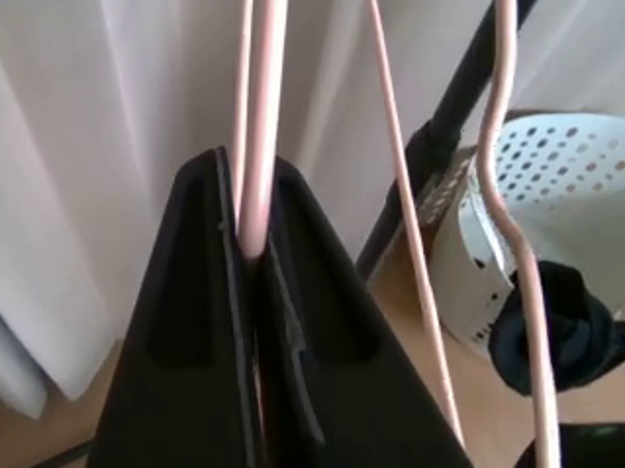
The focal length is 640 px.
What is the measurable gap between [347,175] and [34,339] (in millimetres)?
529

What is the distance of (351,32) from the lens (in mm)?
761

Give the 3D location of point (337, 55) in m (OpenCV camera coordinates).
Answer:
(0.028, -0.218, 0.791)

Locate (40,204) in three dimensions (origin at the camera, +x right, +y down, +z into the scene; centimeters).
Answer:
(-29.5, -3.1, 66.0)

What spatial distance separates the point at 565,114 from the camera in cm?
118.9

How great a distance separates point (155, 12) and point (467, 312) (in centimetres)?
82.3

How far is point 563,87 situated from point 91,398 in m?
0.970

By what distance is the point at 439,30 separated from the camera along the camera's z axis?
2.473ft

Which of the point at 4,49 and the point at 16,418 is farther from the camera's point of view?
the point at 16,418

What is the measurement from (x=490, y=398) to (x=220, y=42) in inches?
35.82

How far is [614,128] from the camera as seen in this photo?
1.203 metres

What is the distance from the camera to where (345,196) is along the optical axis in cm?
109.3

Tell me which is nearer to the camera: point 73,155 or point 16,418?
point 73,155

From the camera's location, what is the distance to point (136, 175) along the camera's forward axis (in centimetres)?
62.5

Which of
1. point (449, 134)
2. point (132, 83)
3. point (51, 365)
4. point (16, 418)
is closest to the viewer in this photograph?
point (449, 134)

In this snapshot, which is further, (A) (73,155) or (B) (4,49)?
(A) (73,155)

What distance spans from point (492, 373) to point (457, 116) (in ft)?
3.154

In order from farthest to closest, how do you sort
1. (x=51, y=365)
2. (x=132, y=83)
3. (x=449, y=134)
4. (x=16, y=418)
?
(x=16, y=418)
(x=51, y=365)
(x=132, y=83)
(x=449, y=134)

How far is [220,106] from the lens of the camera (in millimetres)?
730

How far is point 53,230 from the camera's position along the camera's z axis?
0.717 meters

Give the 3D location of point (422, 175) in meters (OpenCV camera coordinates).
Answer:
(0.076, -0.043, 0.482)

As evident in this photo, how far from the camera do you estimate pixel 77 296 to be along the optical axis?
0.875m

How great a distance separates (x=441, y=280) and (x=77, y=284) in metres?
0.668
